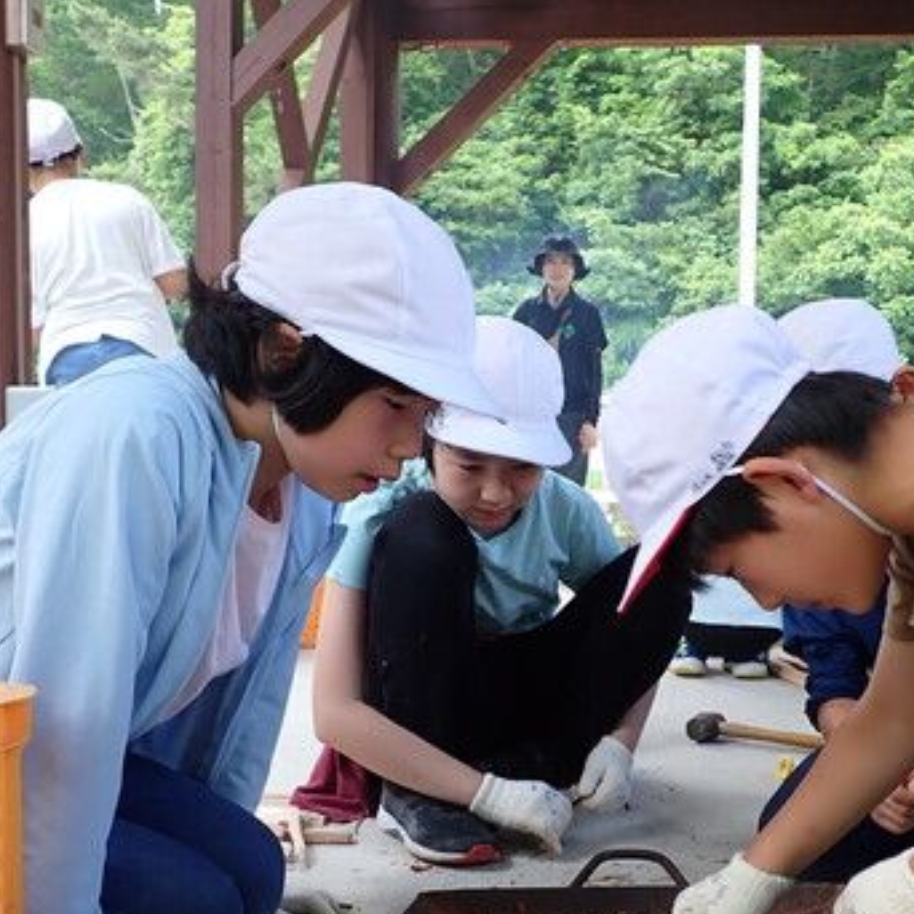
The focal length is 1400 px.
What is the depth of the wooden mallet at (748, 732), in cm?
351.6
